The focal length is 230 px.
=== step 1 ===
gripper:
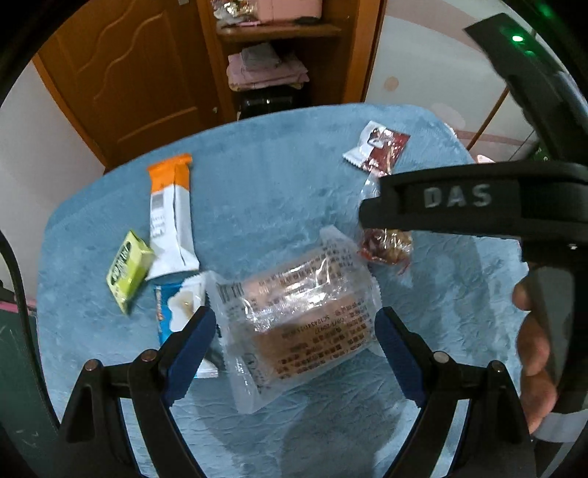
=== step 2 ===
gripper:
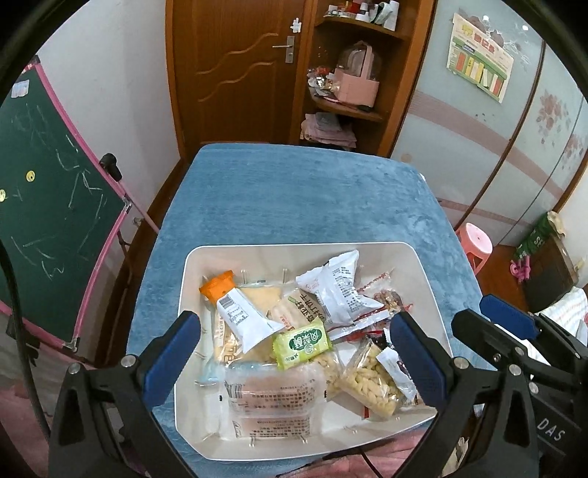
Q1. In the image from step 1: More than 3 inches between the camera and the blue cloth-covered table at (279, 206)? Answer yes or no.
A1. yes

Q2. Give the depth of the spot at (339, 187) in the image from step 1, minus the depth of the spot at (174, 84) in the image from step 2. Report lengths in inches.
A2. -34.1

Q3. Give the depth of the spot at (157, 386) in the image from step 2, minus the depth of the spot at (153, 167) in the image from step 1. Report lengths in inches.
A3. -5.5

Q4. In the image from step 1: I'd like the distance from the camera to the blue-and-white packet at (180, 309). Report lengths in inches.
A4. 5.9

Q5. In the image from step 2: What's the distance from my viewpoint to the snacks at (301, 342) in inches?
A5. 9.5

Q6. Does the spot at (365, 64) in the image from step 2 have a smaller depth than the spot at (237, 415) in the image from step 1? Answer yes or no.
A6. no

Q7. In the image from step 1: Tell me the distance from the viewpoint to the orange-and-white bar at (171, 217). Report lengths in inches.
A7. 7.0

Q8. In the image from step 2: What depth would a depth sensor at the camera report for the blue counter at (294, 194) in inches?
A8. 18.7

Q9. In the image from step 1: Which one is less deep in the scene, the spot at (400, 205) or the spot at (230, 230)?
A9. spot at (400, 205)

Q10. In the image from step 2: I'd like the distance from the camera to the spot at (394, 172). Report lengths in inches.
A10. 23.3

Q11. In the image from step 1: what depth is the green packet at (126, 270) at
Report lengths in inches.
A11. 6.1

